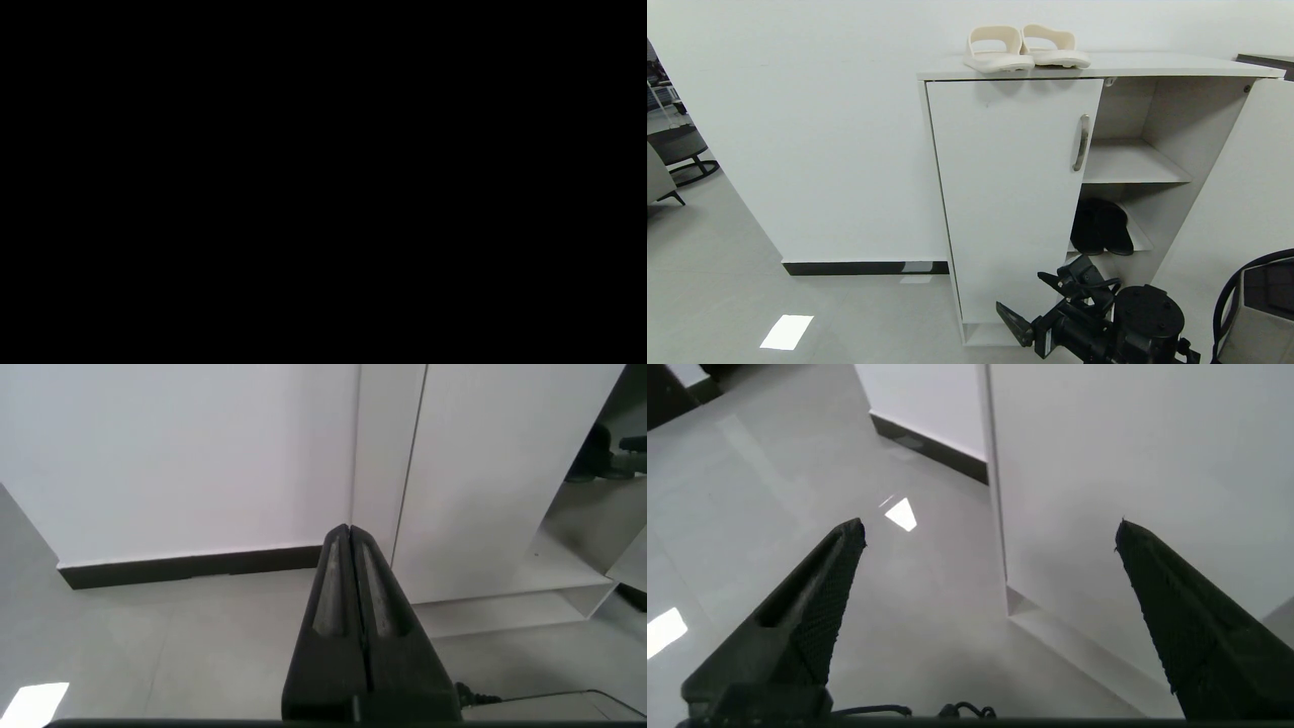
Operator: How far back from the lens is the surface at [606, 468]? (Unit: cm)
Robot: Roughly 43.9 cm
